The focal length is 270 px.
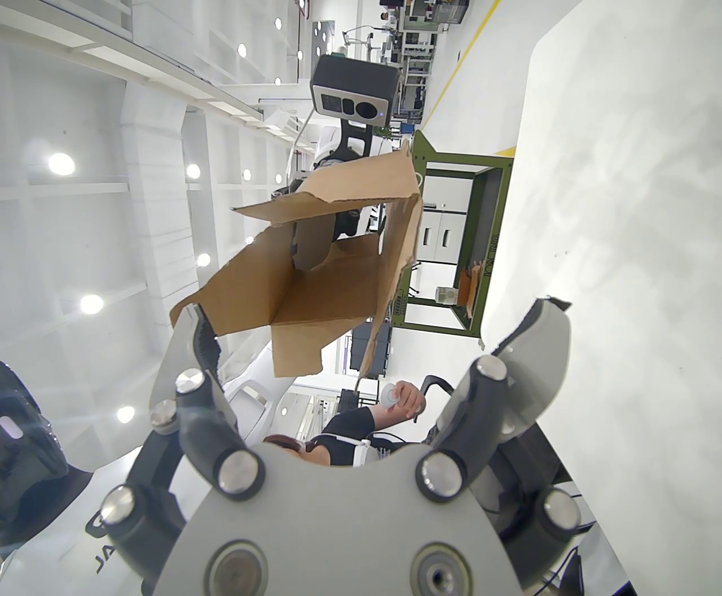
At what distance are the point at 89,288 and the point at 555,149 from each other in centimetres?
451.3

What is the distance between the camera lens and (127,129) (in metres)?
3.265

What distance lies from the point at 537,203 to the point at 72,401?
4.786 m

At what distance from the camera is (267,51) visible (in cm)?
477.9

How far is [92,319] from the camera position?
3.163 m

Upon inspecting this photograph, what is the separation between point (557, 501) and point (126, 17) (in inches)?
199.61

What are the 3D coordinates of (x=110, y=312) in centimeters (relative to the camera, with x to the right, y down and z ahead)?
(-316.9, 40.2, 334.1)

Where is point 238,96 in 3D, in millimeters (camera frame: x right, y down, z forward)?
(-1862, -2978, 4199)

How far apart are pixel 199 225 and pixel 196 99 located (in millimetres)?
1829

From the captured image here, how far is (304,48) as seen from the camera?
5300 millimetres

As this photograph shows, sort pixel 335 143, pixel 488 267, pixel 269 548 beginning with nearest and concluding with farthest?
1. pixel 269 548
2. pixel 335 143
3. pixel 488 267

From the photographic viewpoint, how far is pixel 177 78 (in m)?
3.216

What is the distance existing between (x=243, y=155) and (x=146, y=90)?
1.784m

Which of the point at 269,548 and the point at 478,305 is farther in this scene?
the point at 478,305

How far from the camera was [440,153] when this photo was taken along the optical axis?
0.887 meters

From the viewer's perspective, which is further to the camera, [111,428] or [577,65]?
[111,428]

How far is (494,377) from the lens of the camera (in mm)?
72

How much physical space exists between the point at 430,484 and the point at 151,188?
4.598 meters

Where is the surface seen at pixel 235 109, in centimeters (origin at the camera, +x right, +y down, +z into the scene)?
(-181.4, -263.5, 400.8)

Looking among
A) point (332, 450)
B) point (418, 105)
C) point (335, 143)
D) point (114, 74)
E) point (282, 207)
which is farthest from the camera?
point (418, 105)

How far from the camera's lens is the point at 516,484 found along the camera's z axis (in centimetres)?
7.1

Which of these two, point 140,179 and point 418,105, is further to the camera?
point 418,105

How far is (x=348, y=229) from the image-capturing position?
0.248 metres
